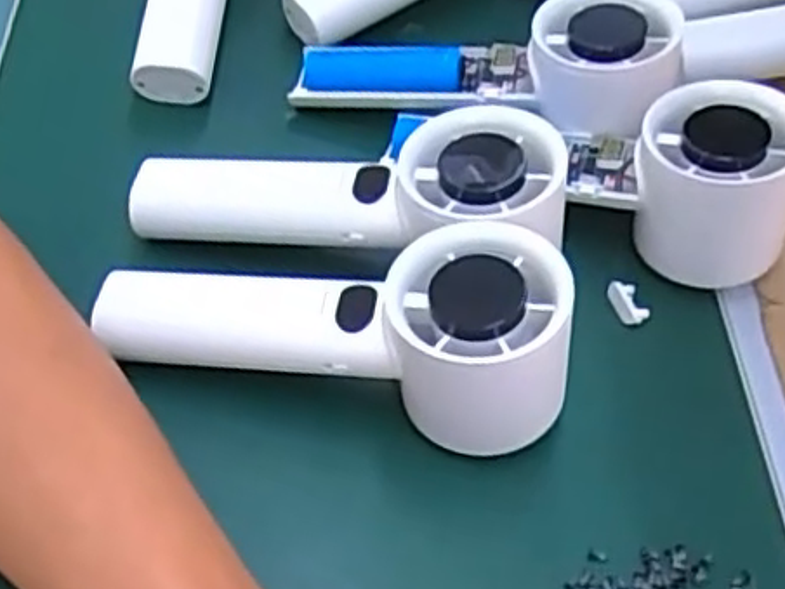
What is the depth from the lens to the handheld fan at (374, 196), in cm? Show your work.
Edges: (128, 193), (566, 176)
Actual size across the view ≈ 16.4 cm
Apparent size = √((566 - 128)² + (193 - 176)²) = 438 px
Focal length ≈ 1010 px
Distance = focal length × actual size / apparent size = 1010 × 16.4 / 438 = 37.8 cm
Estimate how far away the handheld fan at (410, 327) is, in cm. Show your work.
Edges: (109, 272), (563, 400)
Actual size across the view ≈ 15.9 cm
Apparent size = √((563 - 109)² + (400 - 272)²) = 472 px
Distance = focal length × actual size / apparent size = 1010 × 15.9 / 472 = 34.0 cm
